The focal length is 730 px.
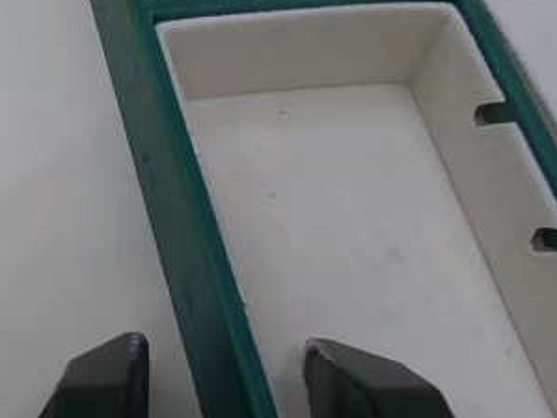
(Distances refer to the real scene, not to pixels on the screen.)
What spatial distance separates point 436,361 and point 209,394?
0.121 ft

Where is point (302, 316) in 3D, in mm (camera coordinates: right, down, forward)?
(3, 16, 110)

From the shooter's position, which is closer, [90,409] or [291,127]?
[90,409]

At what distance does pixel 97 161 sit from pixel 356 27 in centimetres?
4.7

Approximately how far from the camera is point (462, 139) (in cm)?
12.6

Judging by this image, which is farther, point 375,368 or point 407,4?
point 407,4

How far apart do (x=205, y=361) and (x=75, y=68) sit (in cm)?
6.4

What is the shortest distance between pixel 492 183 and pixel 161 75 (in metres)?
0.06

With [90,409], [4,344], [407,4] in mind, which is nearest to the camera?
[90,409]

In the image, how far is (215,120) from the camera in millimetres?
124

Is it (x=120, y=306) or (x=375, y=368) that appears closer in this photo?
(x=375, y=368)

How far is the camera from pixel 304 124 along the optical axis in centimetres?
12.8

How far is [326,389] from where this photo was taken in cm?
9.2

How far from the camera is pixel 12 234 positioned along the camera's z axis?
0.364 ft

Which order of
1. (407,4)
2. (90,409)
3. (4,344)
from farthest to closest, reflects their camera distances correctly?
(407,4) > (4,344) > (90,409)

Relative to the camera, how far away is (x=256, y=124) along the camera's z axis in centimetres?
12.5

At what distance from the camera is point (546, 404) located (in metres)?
0.11

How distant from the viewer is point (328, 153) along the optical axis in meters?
0.13

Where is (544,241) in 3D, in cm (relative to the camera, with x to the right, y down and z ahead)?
(3.9, 0.5, 11.4)

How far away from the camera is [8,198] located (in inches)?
4.49

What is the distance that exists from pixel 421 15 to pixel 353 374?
0.07 meters

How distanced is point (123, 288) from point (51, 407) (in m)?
0.04

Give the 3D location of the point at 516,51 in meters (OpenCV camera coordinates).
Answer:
(0.036, -0.024, 0.122)
